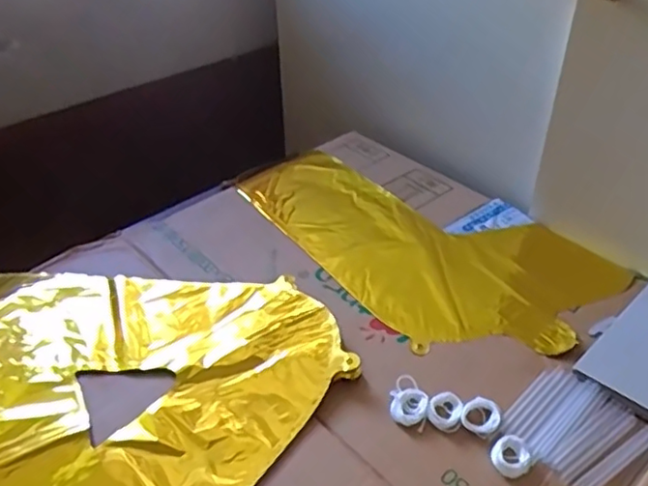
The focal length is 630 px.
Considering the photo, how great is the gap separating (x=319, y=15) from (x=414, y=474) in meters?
0.765

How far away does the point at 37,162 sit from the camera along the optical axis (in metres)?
0.828

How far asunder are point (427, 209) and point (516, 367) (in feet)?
0.707

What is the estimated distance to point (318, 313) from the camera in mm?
510

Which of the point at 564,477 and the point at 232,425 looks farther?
the point at 232,425

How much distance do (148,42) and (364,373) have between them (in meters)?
0.841

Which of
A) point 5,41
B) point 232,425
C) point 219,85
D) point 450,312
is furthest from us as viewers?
point 219,85

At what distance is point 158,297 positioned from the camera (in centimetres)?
55.0

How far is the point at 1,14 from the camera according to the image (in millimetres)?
811

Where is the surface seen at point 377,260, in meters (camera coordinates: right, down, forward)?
(0.050, 0.016, 0.595)

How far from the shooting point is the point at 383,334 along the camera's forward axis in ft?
1.716

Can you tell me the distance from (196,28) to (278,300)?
819 mm

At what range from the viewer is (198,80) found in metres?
1.038

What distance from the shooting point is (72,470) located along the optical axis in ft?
1.375

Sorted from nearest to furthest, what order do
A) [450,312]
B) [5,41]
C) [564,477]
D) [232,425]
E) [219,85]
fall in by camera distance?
[564,477] < [232,425] < [450,312] < [5,41] < [219,85]

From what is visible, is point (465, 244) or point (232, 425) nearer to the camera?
point (232, 425)

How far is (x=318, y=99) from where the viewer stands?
3.496 feet

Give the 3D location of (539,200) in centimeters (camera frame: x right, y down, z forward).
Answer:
(21.6, -4.3, 63.5)

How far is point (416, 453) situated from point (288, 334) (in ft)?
0.441

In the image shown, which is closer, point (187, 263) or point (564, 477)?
point (564, 477)

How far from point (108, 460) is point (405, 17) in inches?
33.80

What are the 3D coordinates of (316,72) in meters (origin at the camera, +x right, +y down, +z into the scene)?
(-0.012, -0.279, 1.039)

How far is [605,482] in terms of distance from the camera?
0.416 metres
